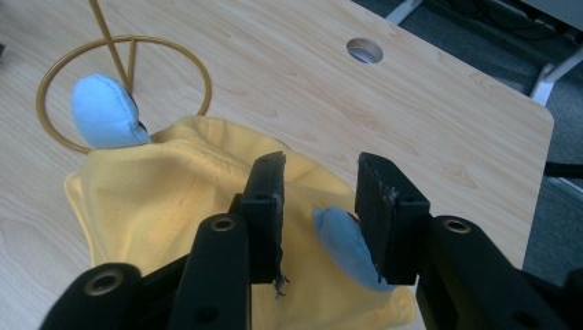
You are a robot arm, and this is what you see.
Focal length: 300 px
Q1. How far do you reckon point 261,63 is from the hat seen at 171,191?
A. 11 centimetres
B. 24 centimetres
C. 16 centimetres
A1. B

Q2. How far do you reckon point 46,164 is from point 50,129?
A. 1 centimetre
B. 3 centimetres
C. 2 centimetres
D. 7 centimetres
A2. B

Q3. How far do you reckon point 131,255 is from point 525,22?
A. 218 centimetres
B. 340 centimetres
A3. A

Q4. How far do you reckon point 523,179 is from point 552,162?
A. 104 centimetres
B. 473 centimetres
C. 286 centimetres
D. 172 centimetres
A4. A

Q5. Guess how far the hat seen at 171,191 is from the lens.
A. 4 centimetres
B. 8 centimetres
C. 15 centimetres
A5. C

